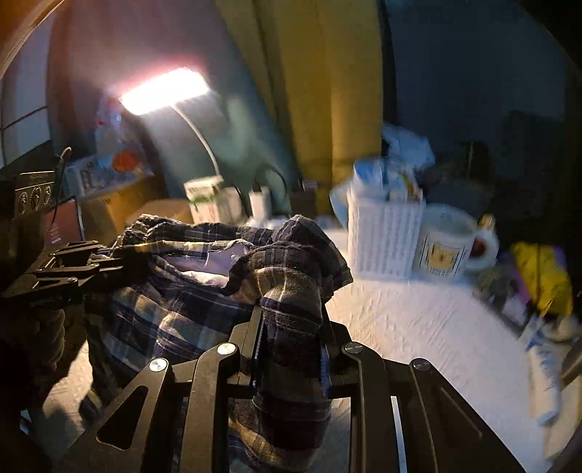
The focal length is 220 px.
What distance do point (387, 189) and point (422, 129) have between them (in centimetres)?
17.1

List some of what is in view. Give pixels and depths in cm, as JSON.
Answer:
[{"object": "yellow curtain", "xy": [327, 91], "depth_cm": 25.3}, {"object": "bear mug", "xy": [447, 247], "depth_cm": 25.0}, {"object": "white slotted basket", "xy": [386, 237], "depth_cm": 27.5}]

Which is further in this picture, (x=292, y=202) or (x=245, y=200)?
(x=245, y=200)

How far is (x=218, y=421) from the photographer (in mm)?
46

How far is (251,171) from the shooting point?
38.0 cm

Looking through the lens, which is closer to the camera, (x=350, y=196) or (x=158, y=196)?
(x=350, y=196)

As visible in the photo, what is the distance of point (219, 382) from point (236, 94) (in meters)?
0.335

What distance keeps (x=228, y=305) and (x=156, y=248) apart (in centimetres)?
8.6

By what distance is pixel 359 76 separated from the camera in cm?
21.3

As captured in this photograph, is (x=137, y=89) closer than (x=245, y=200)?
Yes

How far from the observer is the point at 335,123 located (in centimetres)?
27.7

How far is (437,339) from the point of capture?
8.16 inches

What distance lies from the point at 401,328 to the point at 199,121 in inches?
17.13

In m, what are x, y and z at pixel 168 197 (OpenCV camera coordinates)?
(-0.315, -0.137, 0.517)

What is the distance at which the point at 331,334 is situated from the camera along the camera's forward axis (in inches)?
3.54

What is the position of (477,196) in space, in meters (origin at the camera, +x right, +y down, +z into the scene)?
(0.336, -0.095, 0.288)

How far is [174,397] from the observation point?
0.060 metres

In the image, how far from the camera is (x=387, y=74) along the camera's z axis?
0.810 feet
